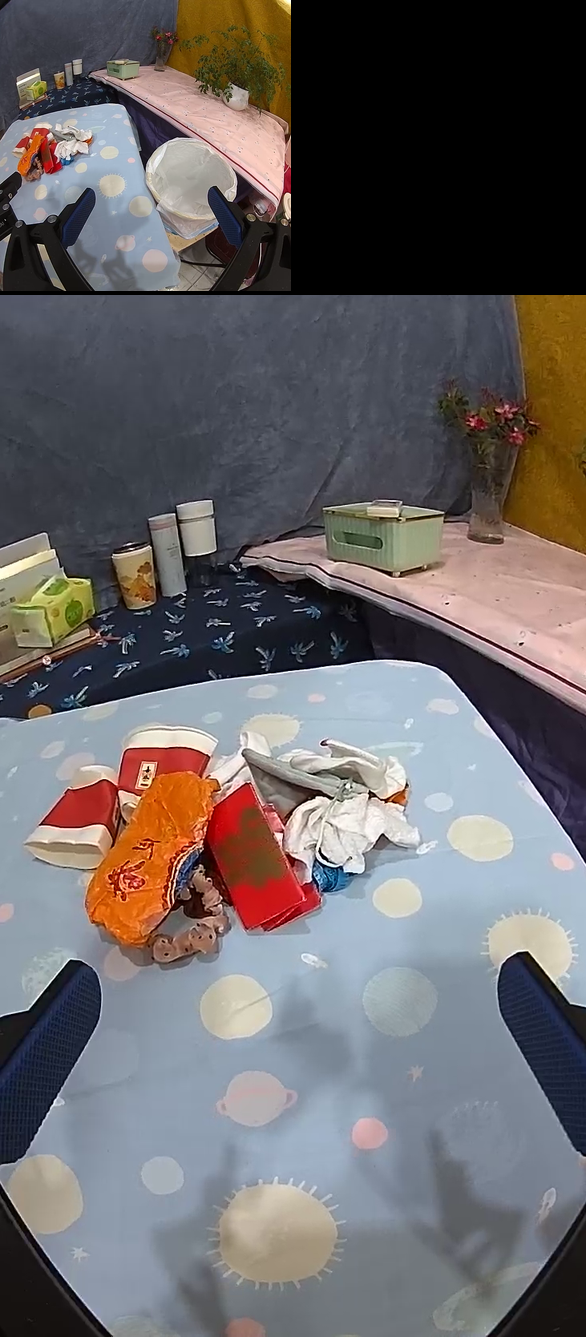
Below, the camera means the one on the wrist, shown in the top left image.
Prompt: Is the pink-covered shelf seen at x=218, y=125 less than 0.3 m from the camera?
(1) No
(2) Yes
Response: 1

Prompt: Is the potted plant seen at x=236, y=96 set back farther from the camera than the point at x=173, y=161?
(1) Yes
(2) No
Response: 1

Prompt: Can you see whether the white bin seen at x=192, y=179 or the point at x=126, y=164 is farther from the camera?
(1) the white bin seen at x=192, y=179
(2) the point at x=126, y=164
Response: 1

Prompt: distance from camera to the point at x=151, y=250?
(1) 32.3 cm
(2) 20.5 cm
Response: 2

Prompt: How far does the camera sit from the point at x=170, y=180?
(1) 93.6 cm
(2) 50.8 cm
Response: 2

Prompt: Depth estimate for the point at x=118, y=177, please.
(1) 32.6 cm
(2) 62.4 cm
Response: 1

